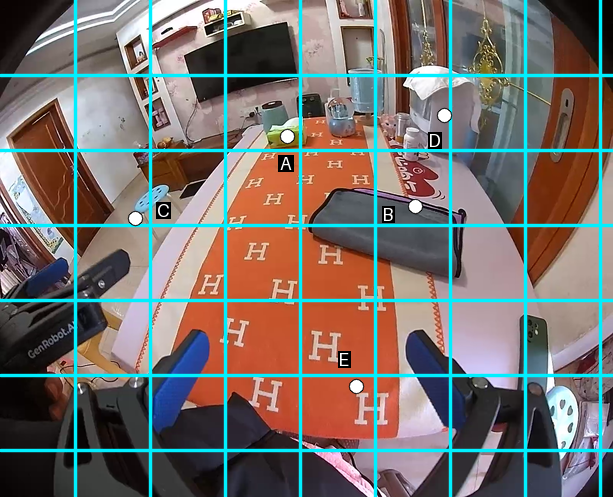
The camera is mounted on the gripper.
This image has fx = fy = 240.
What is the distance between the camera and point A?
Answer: Along the camera's viewing axis, point A is 74.2 centimetres out.
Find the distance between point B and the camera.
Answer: Relative to the camera, point B sits at a depth of 47.5 centimetres.
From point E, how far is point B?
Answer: Going straight from point E to point B covers 39.1 centimetres.
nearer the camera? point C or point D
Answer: In the comparison between point C and point D, the closer to the camera is point D.
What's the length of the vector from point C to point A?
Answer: Point C and point A are 240.9 centimetres apart.
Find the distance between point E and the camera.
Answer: From the viewpoint of this photo, point E is 28.5 centimetres away.
